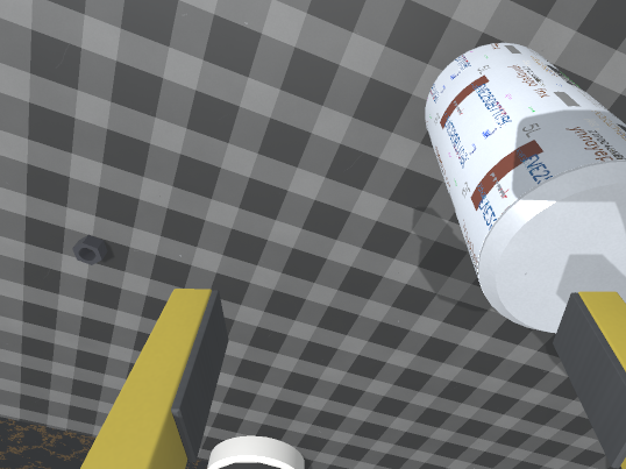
Prompt: hand lined up w/ the can at (x=559, y=190) to within 30mm?
Response: No.

Prompt: I need the distance from the fingertips to the nut at (x=87, y=254).
Response: It's 260mm.

Prompt: Would a move to the left bring the gripper in line with the spot at (x=287, y=372)?
Response: Yes.

Prompt: How far do the fingertips need to slide left or right to match up with the spot at (x=207, y=72)?
Response: About 79mm left.

Prompt: Along the tool's pointing axis, how far past the tip is the can at (x=559, y=190)?
Response: It's 35mm.

